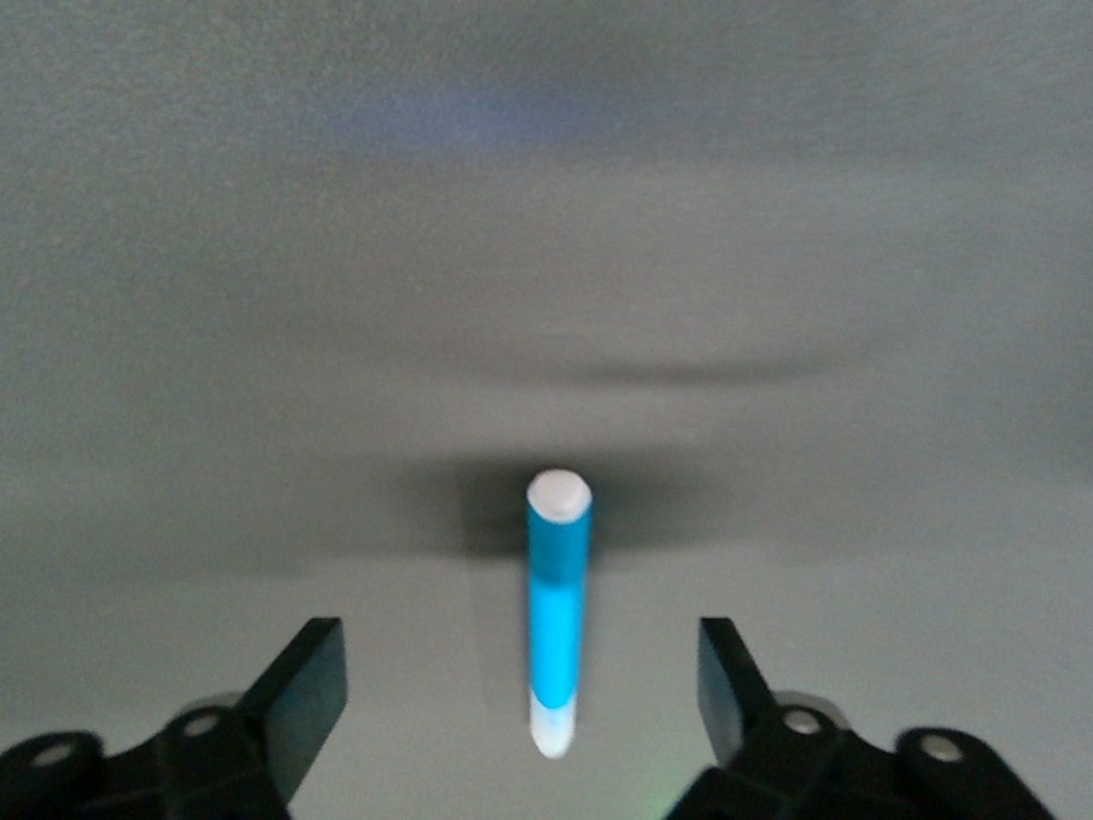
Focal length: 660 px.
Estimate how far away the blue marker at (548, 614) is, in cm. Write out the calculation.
Real size ≈ 1.5 cm
Edge pixels: (528, 614), (584, 614)
Size in pixels = 584 - 528 = 56 px
Distance = focal length × real size / size in pixels = 660 × 1.5 / 56 = 17.7 cm
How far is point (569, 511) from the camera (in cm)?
15.2
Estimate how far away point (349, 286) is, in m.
0.132
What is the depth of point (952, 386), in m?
0.152
